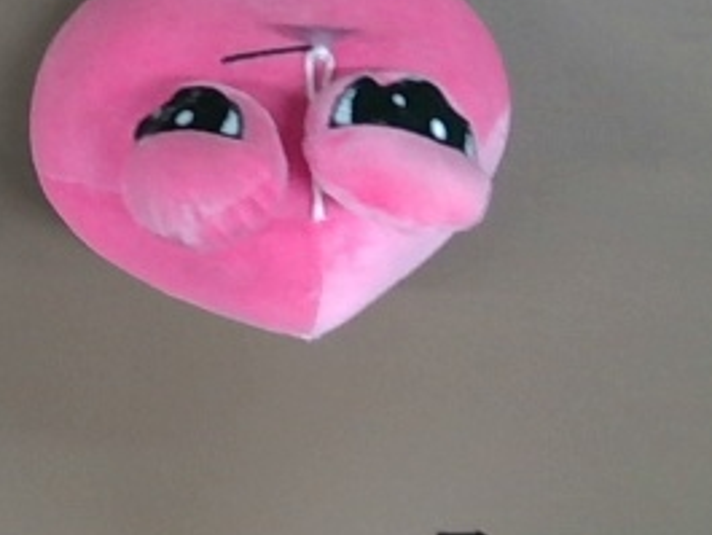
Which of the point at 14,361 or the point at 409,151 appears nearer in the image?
the point at 409,151

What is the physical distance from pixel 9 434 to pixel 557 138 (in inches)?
12.26

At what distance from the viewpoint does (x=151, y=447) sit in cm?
54.3

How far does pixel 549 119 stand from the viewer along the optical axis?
0.499 meters

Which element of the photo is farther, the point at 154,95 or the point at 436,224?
the point at 154,95

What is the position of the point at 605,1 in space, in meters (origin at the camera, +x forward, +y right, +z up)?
(0.480, 0.111, 0.121)

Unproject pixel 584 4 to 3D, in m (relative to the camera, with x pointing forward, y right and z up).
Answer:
(0.479, 0.102, 0.119)

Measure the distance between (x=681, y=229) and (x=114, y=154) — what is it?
0.297 meters

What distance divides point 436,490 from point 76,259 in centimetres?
22.8

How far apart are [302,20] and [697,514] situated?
38.3 cm

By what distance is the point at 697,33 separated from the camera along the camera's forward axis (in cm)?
49.2

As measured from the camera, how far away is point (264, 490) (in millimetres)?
562

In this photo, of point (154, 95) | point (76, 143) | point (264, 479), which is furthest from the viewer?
point (264, 479)

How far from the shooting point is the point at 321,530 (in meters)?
0.576

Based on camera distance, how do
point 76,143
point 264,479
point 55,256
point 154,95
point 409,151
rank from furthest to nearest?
1. point 264,479
2. point 55,256
3. point 76,143
4. point 154,95
5. point 409,151

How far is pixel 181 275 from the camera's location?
1.235ft

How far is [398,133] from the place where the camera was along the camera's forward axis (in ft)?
1.024

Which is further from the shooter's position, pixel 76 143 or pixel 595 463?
pixel 595 463

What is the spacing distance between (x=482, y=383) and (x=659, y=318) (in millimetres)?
93

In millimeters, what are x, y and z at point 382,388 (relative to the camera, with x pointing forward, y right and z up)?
(546, 12, -61)

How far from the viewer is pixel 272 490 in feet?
1.845

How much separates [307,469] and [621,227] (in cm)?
20.1

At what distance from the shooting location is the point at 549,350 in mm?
549
